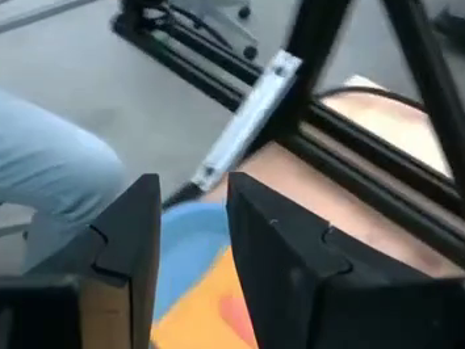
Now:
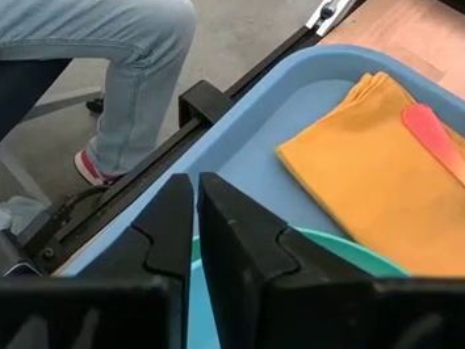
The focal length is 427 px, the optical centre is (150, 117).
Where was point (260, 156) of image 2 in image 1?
hidden
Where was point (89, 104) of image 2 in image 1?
[28, 237]
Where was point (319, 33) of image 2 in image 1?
[204, 188]
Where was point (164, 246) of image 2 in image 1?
on the gripper
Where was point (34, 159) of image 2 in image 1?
out of view
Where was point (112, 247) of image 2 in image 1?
on the gripper
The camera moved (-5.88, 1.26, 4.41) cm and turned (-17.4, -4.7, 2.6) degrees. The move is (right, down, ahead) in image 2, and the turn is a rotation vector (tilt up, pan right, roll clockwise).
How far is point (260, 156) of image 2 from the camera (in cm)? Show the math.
In image 1: hidden, so can't triangulate
Depth by eye ~ 31.2 cm
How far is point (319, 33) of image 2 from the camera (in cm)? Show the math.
In image 1: (204, 188)
Lens distortion: small
With the camera's turn undone = (204, 188) rotated by (17.4, 4.7, -2.6) degrees = (240, 54)
Disparity in x = 240 - 319 = -79 px
Pixels from centre = 240 - 150 = 90 px
Depth = (focal length * move right - pixels from centre * move ahead) / disparity = (427 * (-5.88) - 90 * 4.41) / (-79) = (-2510.76 - 396.9) / (-79) = -2907.66 / (-79) = 36.8 cm
